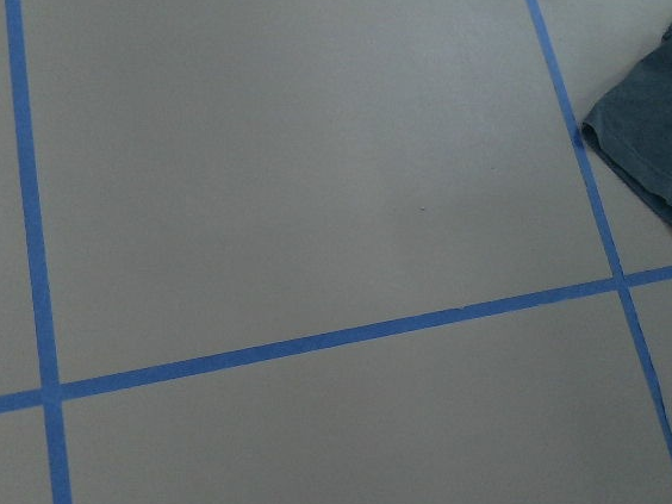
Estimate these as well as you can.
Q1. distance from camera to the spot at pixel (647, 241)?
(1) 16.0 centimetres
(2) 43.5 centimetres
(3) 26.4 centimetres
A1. 2

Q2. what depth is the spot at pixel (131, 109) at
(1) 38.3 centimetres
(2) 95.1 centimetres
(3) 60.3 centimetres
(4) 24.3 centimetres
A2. 1

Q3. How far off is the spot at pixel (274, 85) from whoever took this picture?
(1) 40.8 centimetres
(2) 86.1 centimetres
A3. 1

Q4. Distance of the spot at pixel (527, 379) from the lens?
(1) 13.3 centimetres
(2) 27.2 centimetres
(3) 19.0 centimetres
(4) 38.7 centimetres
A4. 4

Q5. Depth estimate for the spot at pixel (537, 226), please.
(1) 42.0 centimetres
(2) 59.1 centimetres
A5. 1

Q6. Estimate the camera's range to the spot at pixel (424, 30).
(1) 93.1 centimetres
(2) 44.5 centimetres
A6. 2

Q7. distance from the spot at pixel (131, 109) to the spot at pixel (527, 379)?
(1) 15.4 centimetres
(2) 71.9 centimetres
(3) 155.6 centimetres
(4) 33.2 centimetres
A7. 4

